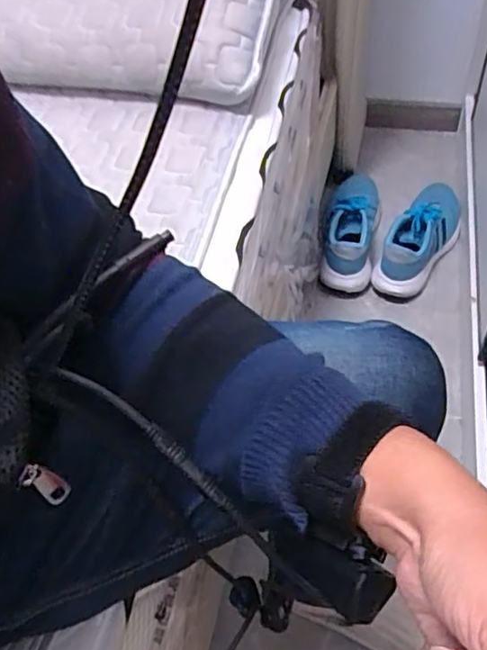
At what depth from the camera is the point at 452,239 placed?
127.5 cm

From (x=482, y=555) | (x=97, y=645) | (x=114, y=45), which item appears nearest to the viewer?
(x=482, y=555)

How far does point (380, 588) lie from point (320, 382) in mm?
116

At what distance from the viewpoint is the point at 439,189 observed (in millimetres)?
1280

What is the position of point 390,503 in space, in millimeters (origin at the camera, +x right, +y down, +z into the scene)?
(71, 86, 282)

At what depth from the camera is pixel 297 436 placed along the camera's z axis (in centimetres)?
31.1

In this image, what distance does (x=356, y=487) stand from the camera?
0.293 metres

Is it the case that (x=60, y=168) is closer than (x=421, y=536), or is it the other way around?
(x=421, y=536)

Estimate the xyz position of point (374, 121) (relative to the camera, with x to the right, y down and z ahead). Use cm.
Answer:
(31.9, -49.2, 150.5)

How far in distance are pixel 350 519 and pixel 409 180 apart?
4.493 ft

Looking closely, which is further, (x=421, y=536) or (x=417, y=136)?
(x=417, y=136)

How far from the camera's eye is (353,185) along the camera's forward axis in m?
1.279

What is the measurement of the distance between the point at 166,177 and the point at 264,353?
17.81 inches

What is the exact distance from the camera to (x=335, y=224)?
1.227 meters

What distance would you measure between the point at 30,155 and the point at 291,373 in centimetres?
17.0

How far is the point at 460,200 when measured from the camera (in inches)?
51.66

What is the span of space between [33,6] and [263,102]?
334 mm

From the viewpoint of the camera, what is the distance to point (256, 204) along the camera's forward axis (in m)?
0.717

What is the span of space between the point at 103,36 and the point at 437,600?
791 millimetres

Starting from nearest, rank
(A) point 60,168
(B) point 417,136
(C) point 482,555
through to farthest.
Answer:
(C) point 482,555 < (A) point 60,168 < (B) point 417,136

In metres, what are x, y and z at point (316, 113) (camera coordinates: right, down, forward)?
(0.129, -0.364, 1.084)

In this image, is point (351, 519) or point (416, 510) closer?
point (416, 510)

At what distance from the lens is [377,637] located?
2.548 ft
